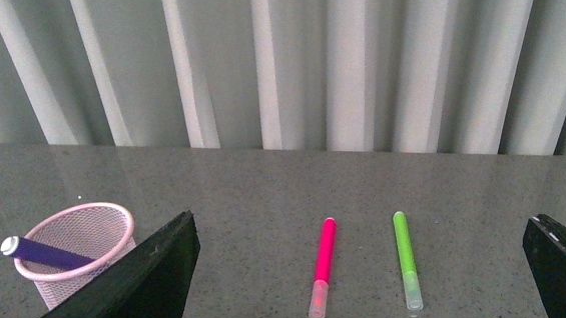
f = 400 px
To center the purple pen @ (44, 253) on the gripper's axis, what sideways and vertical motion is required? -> Left by 22.4 cm, down by 16.4 cm
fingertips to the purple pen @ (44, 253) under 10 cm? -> No
